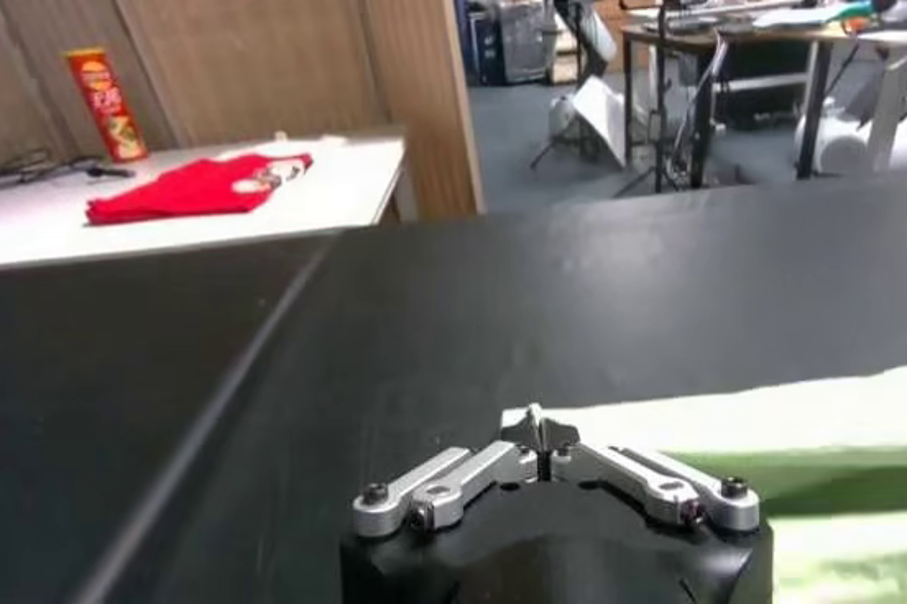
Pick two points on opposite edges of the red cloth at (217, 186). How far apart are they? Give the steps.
Actual size ≈ 27.2 cm
Endpoints: (94, 199), (284, 179)
Apparent size = √((284 − 94)² + (199 − 179)²) = 191 px
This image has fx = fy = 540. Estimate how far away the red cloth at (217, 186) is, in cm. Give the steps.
Distance = focal length × actual size ÷ apparent size = 540 × 27.2 ÷ 191 = 76.9 cm
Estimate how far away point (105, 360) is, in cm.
43.7
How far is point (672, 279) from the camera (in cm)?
45.7
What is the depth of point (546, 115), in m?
4.605
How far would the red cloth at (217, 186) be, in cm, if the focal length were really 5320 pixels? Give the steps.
Distance = focal length × actual size ÷ apparent size = 5320 × 27.2 ÷ 191 = 757.6 cm
